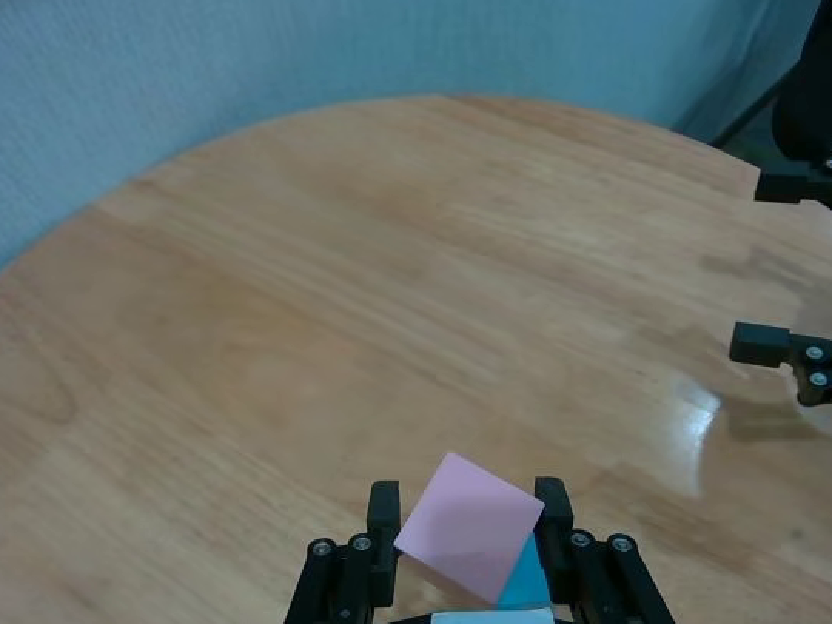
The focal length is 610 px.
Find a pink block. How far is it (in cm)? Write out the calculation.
Position in the image: (469, 529)
Edge pixels: (421, 498), (519, 554)
Size in the image = √((519 - 421)² + (554 - 498)²) = 113 px
Actual size ≈ 2.9 cm
Distance = focal length · actual size / size in the image = 610 · 2.9 / 113 = 15.7 cm
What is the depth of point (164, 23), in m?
0.348
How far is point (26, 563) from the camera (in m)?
0.268
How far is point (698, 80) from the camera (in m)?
1.065
